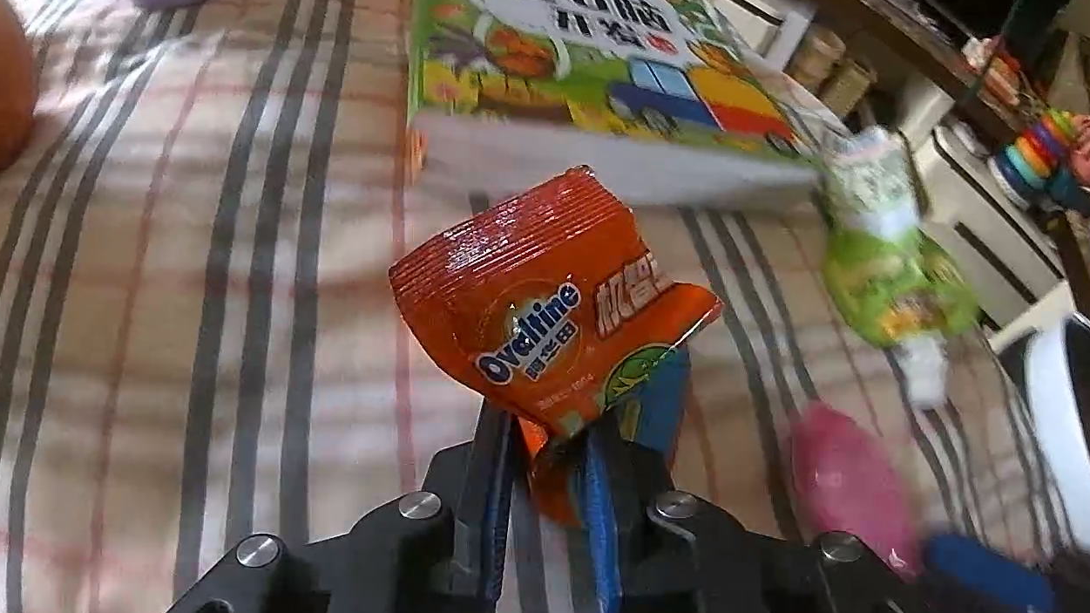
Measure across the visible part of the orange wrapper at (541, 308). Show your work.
Actual span ≈ 5.0 cm
Opposite edges: (464, 386), (633, 218)
Span in the image = sqrt((633 - 464)^2 + (386 - 218)^2) = 238 px
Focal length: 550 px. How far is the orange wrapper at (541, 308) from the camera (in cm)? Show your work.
Depth = focal length * actual span / span in the image = 550 * 5.0 / 238 = 11.6 cm
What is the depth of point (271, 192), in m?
0.14
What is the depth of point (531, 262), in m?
0.10
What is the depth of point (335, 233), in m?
0.14
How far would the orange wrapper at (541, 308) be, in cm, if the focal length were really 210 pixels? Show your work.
Depth = focal length * actual span / span in the image = 210 * 5.0 / 238 = 4.4 cm
